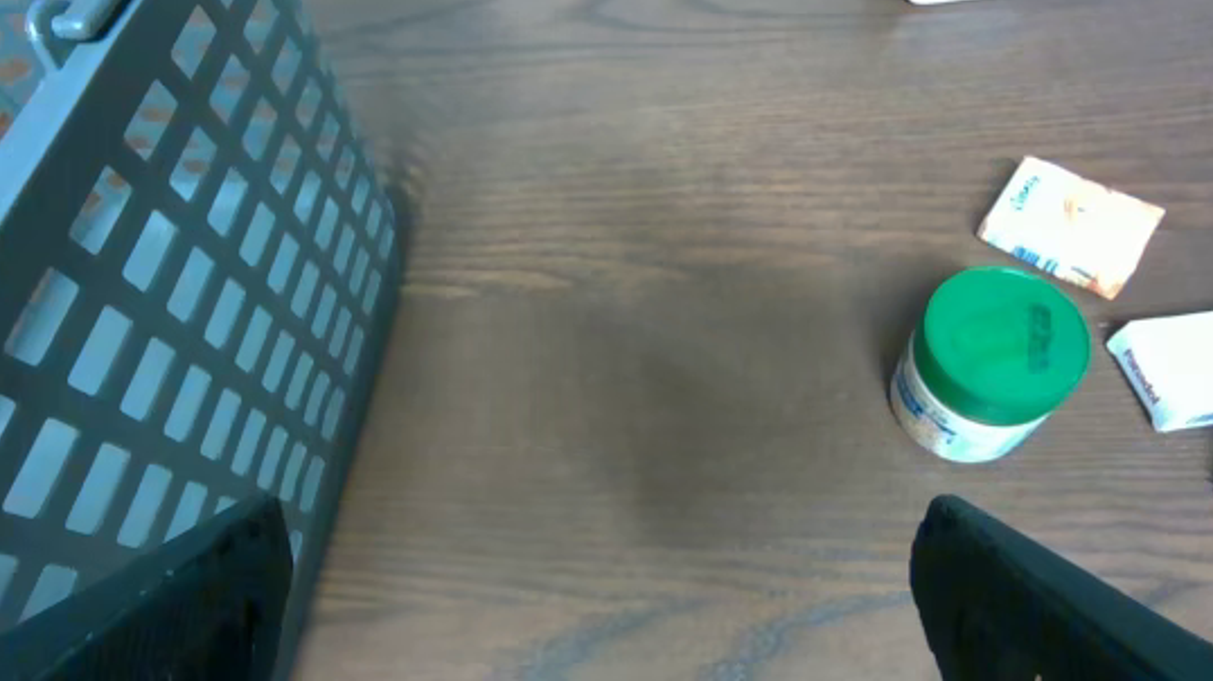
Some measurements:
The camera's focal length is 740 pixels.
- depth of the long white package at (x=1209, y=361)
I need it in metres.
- Roughly 0.345 metres
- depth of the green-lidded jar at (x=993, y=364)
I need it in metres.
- Roughly 0.304 metres
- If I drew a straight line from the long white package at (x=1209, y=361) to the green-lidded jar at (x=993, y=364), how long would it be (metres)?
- Roughly 0.133 metres
